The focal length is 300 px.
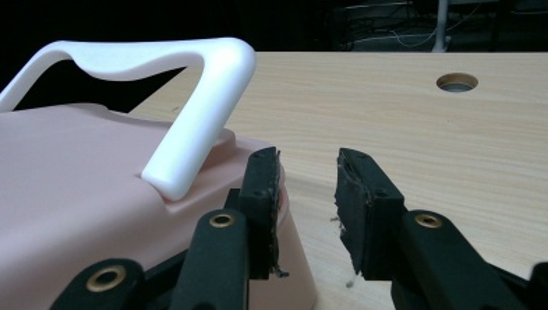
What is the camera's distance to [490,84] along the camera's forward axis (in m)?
0.383

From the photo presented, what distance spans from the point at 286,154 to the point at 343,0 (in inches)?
82.78

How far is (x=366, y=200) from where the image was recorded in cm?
7.7

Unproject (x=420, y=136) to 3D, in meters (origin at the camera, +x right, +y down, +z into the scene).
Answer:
(0.172, -0.022, 0.350)

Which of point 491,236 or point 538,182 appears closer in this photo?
point 491,236

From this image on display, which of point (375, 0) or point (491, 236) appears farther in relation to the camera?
point (375, 0)

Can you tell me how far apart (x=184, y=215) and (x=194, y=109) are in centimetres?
4.5

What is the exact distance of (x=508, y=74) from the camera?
1.270 ft

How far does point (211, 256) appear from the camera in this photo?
61 millimetres

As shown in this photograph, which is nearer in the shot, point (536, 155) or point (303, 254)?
point (303, 254)

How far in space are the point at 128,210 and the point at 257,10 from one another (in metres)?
1.728

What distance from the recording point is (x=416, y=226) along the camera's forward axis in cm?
6.7

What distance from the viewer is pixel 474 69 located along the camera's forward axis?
0.414 metres

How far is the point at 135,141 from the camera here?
192 millimetres

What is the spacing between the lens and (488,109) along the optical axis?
35.1 cm

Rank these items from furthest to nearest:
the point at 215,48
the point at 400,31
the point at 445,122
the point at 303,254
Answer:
the point at 400,31 → the point at 445,122 → the point at 303,254 → the point at 215,48

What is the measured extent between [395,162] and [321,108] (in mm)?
150

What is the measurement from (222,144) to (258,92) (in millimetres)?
363

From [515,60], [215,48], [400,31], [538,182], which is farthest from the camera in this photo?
[400,31]

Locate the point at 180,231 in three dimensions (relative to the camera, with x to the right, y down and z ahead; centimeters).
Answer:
(-3.8, 3.1, 12.5)

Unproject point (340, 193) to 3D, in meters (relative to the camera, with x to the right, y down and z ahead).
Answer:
(0.022, 0.013, 0.101)

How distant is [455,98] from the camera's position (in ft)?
1.248
